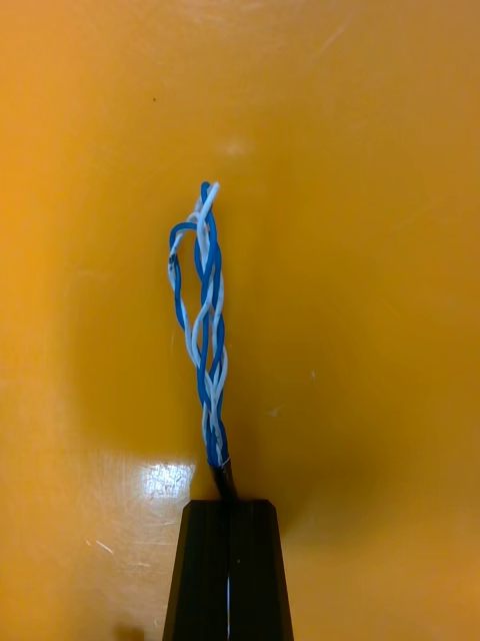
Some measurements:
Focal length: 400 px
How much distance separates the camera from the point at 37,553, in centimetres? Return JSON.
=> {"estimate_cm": 11.4}
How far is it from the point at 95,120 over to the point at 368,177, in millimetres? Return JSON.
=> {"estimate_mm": 56}
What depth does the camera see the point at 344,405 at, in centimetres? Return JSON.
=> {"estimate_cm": 9.2}
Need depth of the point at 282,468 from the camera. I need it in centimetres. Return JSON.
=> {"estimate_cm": 9.8}
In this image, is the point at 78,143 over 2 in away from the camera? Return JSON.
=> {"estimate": true}
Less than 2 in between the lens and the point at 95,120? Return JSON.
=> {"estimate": false}
